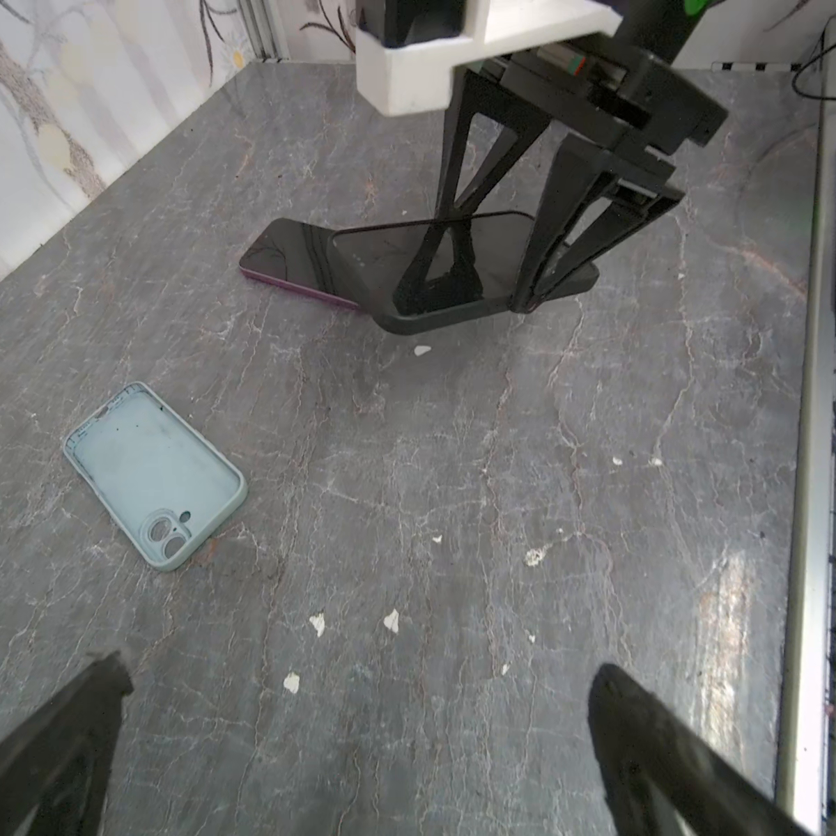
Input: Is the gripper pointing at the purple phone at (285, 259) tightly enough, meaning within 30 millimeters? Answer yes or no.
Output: no
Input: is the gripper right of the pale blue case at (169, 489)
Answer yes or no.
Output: yes
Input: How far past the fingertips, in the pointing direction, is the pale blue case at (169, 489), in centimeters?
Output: 20.5 centimeters
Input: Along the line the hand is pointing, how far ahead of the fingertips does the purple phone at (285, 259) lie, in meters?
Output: 0.374 meters
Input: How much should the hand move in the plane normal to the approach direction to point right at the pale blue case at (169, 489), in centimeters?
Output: left by 12.4 centimeters, then down by 10.0 centimeters
